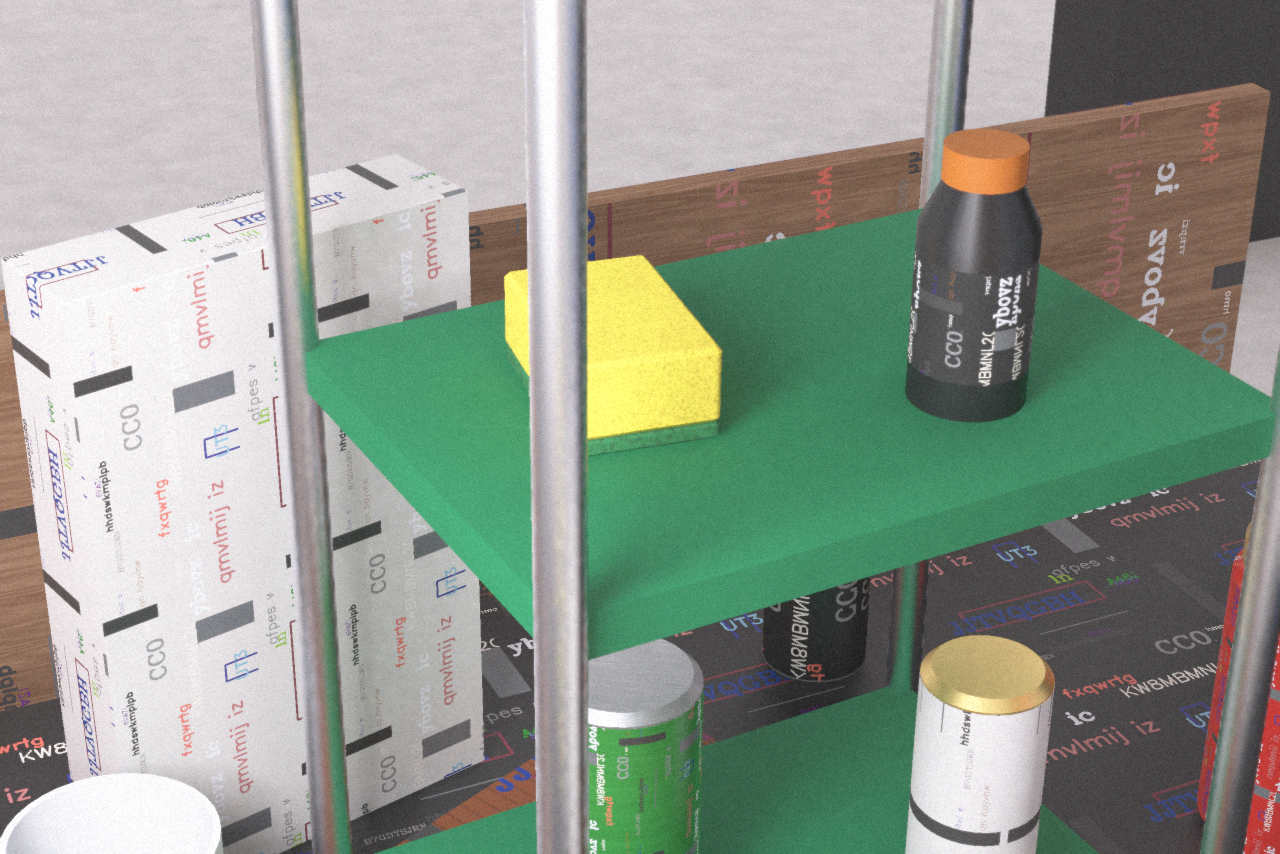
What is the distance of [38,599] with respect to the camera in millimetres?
1310

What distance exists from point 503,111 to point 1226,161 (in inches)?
108.45

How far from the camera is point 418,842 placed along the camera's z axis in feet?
3.317

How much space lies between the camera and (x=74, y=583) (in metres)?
0.931

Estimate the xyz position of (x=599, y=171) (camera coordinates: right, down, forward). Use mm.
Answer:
(-70, -443, 3937)

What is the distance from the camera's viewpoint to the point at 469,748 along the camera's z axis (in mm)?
1084

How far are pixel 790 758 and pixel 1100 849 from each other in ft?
0.485

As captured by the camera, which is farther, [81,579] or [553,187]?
[81,579]

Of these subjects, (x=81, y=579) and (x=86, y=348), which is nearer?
(x=86, y=348)

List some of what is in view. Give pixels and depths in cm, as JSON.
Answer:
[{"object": "sponge", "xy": [633, 358], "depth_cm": 78.7}, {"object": "bottle", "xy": [975, 282], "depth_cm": 79.8}]

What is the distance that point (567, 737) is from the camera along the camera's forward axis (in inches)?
28.14

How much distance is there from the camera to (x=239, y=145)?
4.032 metres

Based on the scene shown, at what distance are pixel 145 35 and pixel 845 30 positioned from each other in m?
1.416

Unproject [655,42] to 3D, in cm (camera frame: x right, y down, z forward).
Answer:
(3.1, -77.2, 455.7)

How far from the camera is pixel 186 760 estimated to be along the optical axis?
3.197ft

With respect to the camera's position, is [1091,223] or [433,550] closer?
[433,550]

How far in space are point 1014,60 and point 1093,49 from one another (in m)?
1.042

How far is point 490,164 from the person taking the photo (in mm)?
3962
